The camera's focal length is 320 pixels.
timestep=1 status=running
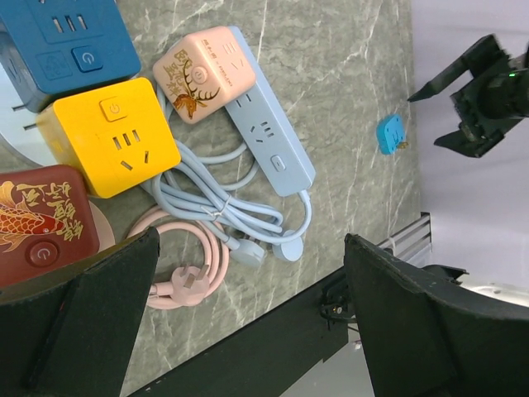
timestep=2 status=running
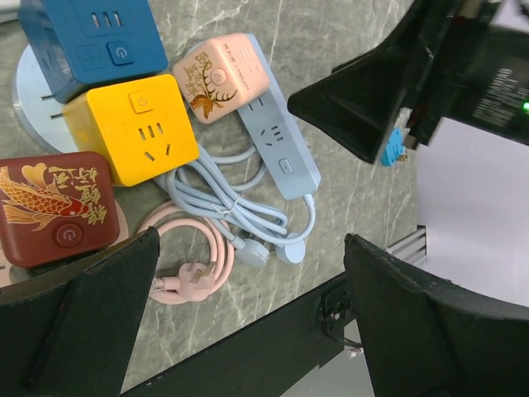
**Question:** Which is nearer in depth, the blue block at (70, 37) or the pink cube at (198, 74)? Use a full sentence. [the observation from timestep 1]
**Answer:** Of the blue block at (70, 37) and the pink cube at (198, 74), the lower depth value goes to the blue block.

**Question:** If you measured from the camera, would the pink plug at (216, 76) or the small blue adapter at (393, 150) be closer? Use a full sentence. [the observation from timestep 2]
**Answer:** The nearer to the camera, of the pink plug at (216, 76) and the small blue adapter at (393, 150), is the pink plug.

